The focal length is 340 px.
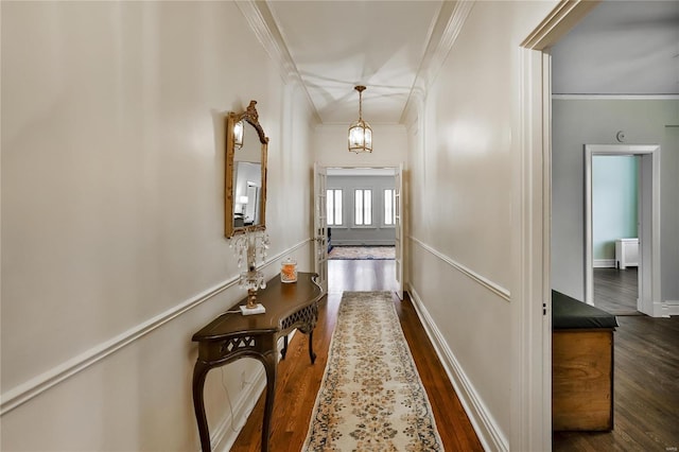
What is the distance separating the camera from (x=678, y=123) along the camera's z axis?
167 inches

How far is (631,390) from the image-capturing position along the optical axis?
8.20 ft

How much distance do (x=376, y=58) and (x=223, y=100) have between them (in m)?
1.93

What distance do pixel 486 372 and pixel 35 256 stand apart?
2164 millimetres

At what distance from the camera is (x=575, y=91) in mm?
4098

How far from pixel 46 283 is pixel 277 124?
2590 millimetres

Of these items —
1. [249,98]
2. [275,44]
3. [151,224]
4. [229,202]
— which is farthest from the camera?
[275,44]

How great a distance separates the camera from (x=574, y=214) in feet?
13.6

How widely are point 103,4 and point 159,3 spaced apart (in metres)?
0.37

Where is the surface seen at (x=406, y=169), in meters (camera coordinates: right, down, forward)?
(1.12, -0.94, 5.70)

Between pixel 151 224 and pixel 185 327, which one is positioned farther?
pixel 185 327

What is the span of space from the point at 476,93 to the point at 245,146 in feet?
4.98

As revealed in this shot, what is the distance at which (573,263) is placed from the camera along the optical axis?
13.7ft

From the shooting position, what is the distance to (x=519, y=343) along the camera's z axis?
1587 mm

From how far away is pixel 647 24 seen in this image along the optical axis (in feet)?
8.64

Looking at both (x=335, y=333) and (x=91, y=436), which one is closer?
(x=91, y=436)

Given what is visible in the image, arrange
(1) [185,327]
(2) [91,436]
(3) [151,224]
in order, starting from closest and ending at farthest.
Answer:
(2) [91,436]
(3) [151,224]
(1) [185,327]

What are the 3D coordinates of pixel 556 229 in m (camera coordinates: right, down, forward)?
(2.63, 0.05, 4.17)

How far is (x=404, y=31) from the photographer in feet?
9.29

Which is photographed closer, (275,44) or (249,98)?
(249,98)

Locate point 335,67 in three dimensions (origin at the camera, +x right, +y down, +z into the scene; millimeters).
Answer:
(-38, -1625, 3521)

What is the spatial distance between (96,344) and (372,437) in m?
1.64

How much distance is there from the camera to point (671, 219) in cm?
431
